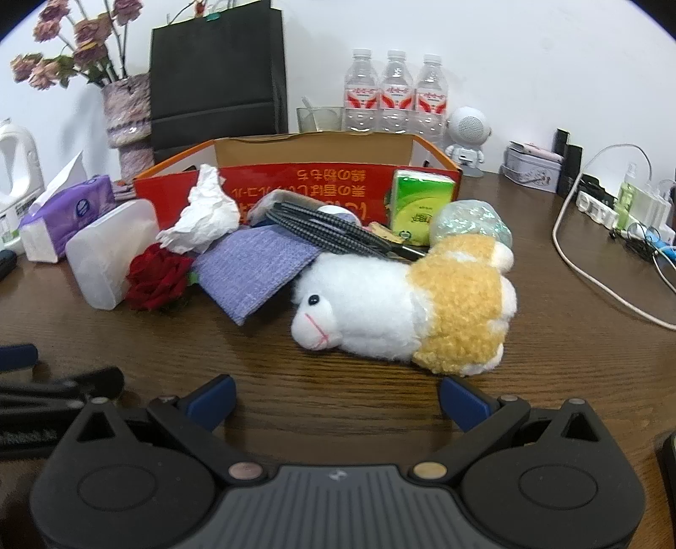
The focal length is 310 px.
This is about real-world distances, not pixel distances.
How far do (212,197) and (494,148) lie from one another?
0.558 metres

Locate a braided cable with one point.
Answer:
[338, 230]

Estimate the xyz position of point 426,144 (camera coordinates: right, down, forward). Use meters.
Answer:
(0.111, -0.207, 0.357)

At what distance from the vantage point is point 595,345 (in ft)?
0.570

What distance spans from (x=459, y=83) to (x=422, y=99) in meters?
0.103

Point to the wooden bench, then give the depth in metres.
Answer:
(338, 363), 0.170 metres

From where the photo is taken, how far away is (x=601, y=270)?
257 millimetres

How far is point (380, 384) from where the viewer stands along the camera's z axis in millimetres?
159

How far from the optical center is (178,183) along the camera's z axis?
25.2cm

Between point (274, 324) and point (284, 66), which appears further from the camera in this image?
point (284, 66)

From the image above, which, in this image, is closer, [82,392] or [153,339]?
[82,392]

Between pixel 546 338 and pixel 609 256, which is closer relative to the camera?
pixel 546 338

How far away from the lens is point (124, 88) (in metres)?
0.384

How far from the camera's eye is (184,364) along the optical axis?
166 millimetres

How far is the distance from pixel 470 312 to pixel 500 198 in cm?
37.4

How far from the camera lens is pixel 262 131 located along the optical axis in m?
0.453

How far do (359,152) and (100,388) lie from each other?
437mm

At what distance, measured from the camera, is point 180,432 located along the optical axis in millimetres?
67

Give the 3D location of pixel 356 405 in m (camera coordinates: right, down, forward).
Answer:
(0.008, 0.049, 0.149)
